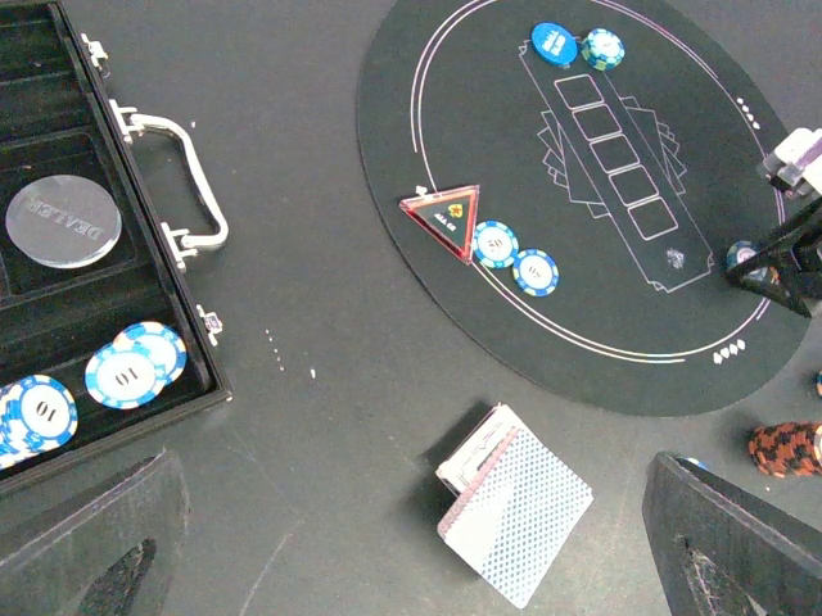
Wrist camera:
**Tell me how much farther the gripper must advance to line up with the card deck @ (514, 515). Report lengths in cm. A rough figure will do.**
15 centimeters

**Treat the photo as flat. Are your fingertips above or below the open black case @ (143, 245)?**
Below

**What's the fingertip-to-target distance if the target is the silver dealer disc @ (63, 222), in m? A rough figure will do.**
0.32 meters

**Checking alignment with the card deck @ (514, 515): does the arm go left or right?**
Right

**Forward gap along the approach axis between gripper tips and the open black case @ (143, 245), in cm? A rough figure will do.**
22 centimeters

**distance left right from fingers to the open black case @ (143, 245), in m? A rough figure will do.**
0.17 meters to the left

